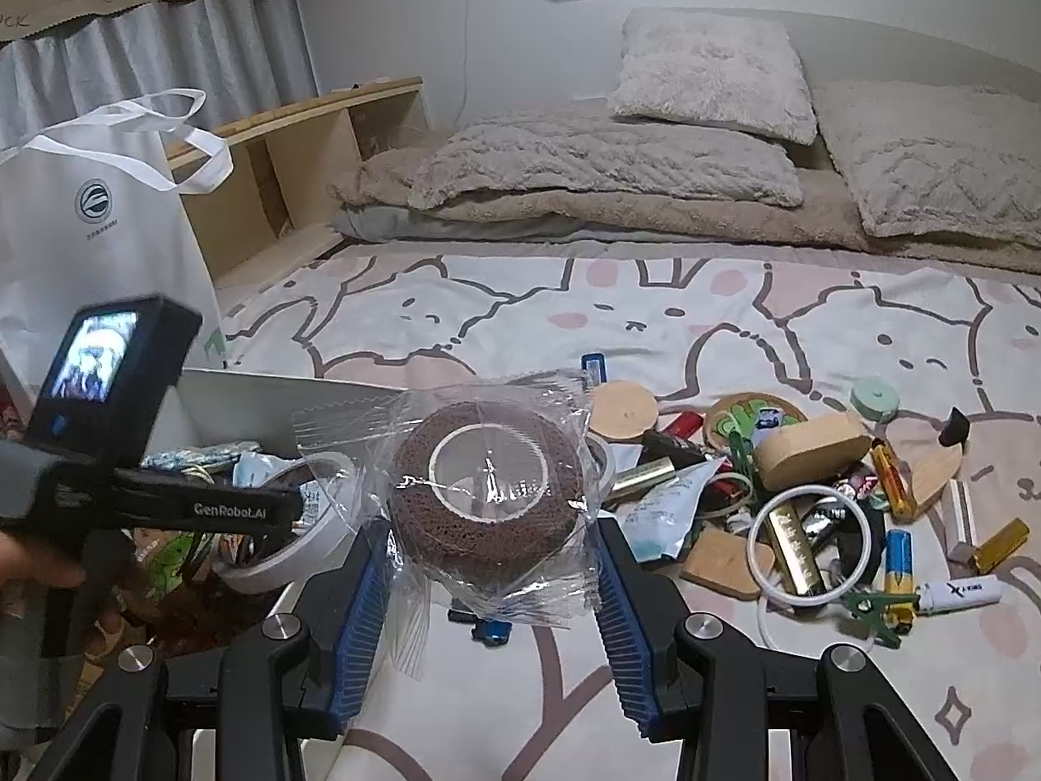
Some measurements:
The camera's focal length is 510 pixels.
where is the cork disc located at (x=621, y=405) relative to the tape roll located at (x=489, y=480) in camera left/right, up/down, forward/back terms?
Answer:
Right 11.1 cm; up 1.6 cm; forward 30.2 cm
In terms of the image's left and right, which way does the white paper bag located at (x=73, y=220) go to reach the tape roll located at (x=489, y=480)?
Answer:
Right
In this gripper camera view, is the tape roll located at (x=489, y=480) narrow enough to fit between fingers that open to 6 cm? Return a boolean.
Answer:
True
The tape roll located at (x=489, y=480) is fixed in place. Closer to the camera or farther from it: which way does the white paper bag located at (x=73, y=220) have to go to reach it?
Answer:
Closer
Answer up or down. In the frame, which way is the tape roll located at (x=489, y=480) from the white paper bag located at (x=73, y=220)?
Answer:
Down
